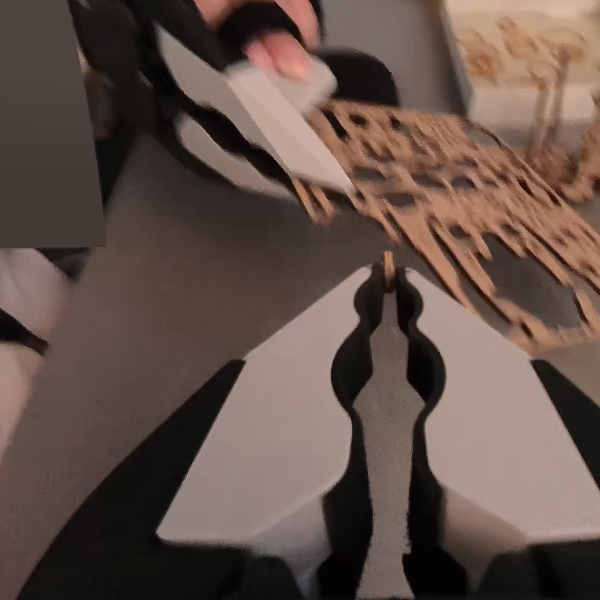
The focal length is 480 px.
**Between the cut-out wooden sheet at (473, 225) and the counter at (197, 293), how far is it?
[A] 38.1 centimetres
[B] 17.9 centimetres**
[B] 17.9 centimetres

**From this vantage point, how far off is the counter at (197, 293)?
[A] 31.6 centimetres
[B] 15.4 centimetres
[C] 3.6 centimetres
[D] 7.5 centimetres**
[A] 31.6 centimetres

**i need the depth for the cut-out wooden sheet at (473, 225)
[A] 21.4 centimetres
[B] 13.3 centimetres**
[A] 21.4 centimetres

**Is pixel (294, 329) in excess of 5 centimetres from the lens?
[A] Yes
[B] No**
[A] Yes

